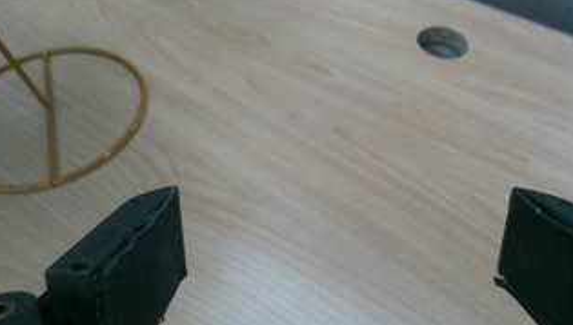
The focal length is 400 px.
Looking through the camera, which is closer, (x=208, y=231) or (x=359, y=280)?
(x=359, y=280)

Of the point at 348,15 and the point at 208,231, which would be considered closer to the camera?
the point at 208,231

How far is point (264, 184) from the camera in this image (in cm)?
28.9

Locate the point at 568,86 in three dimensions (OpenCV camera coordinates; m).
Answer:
(0.254, -0.069, 0.344)

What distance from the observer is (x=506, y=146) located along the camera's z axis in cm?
30.5

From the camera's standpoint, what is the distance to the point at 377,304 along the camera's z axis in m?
0.235

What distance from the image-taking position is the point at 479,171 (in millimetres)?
291

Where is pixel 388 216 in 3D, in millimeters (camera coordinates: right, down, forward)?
(71, 38, 271)

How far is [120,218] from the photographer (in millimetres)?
81

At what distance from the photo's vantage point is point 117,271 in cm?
6.7

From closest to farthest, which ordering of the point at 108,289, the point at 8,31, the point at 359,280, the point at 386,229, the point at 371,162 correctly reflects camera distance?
the point at 108,289 → the point at 359,280 → the point at 386,229 → the point at 371,162 → the point at 8,31

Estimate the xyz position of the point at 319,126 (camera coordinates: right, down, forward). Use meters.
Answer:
(0.027, -0.029, 0.321)

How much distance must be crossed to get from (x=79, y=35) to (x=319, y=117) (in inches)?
9.90

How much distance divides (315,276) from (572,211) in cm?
18.8

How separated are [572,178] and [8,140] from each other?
1.424 ft

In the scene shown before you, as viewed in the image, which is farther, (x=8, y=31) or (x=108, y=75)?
(x=8, y=31)

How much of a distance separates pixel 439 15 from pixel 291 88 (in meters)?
0.187

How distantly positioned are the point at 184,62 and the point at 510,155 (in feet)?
0.946

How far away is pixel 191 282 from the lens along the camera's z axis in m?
0.247

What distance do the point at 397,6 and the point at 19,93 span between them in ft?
1.205

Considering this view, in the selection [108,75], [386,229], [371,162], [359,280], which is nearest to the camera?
[359,280]

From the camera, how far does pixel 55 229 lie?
0.271 meters

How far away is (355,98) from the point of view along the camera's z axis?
0.338m
